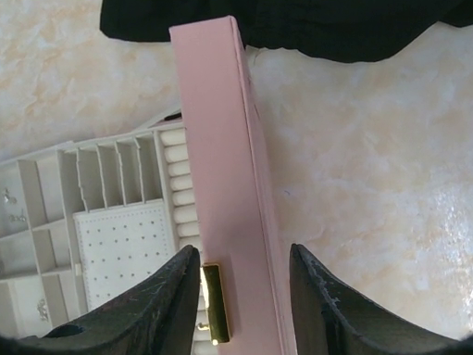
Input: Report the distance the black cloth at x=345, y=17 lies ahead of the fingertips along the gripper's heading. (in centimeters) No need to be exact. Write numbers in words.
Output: twenty-four centimetres
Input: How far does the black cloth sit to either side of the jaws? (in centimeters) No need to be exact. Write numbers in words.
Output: eight centimetres to the right
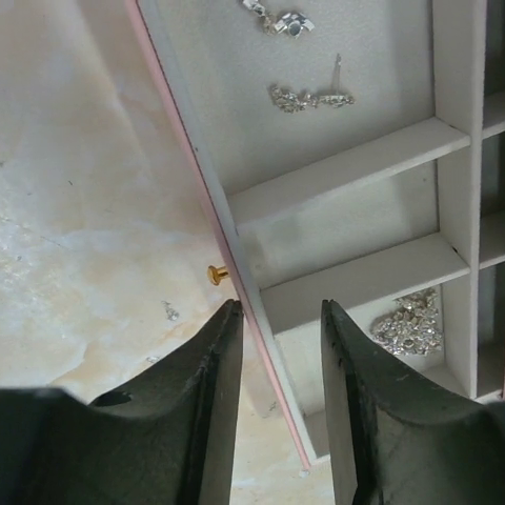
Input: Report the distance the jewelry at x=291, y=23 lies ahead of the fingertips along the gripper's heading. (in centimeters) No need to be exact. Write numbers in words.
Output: five centimetres
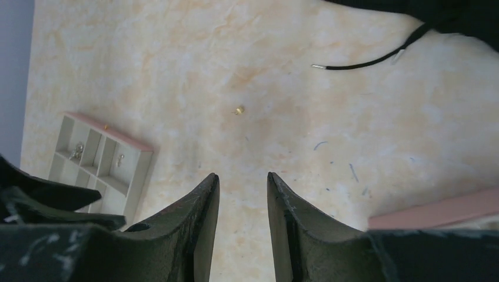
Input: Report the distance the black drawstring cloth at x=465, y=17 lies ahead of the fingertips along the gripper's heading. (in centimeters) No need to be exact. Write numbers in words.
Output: seventeen centimetres
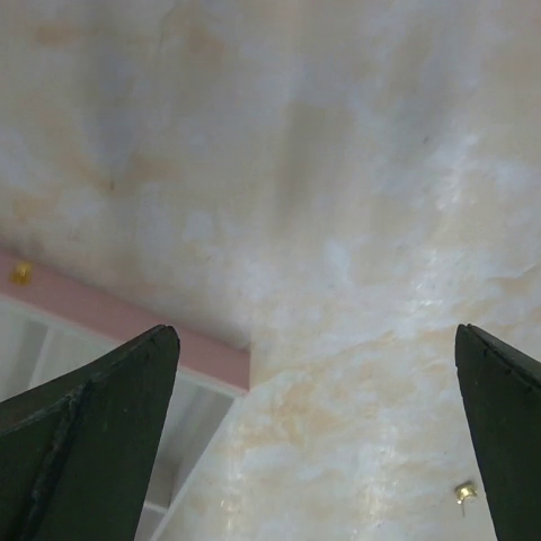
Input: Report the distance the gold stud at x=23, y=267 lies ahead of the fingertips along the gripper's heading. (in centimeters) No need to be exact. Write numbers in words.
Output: five centimetres
